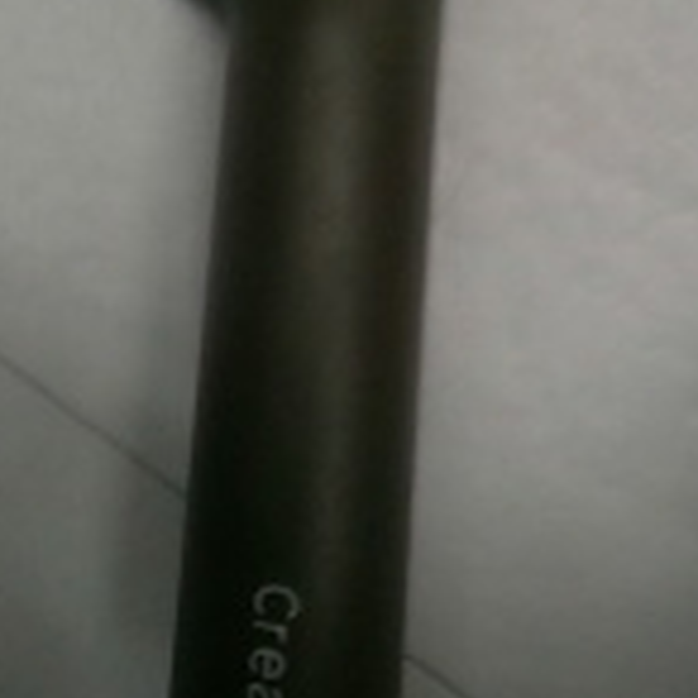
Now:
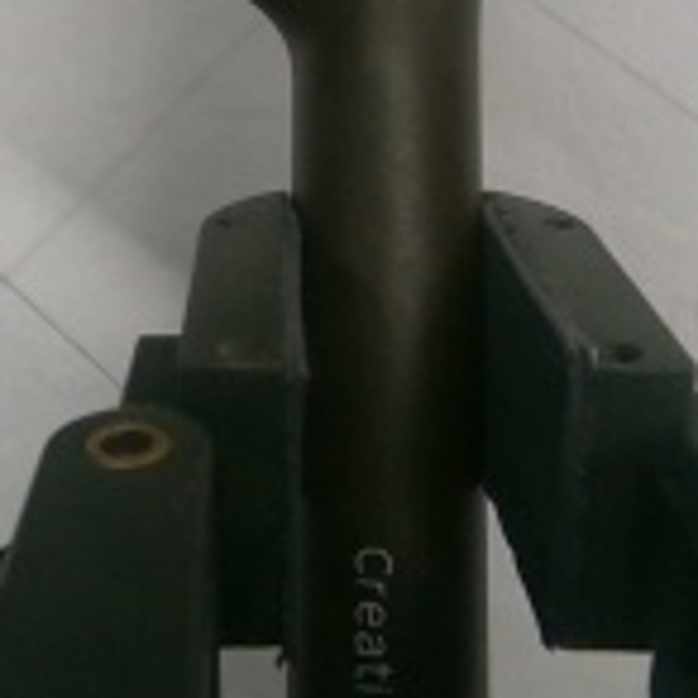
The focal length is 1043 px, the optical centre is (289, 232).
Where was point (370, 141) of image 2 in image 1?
moved
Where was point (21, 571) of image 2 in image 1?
on the gripper
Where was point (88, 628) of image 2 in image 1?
on the gripper
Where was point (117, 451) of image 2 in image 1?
on the gripper
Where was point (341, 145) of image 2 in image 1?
on the gripper
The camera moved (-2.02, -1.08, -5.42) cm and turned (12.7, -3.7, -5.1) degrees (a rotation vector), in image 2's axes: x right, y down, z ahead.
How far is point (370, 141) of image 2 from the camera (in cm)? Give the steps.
In image 1: it moved, so can't triangulate
Depth ≈ 9.0 cm
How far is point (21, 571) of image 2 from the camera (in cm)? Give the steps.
In image 1: it moves with the camera, so can't triangulate
Depth ≈ 5.8 cm
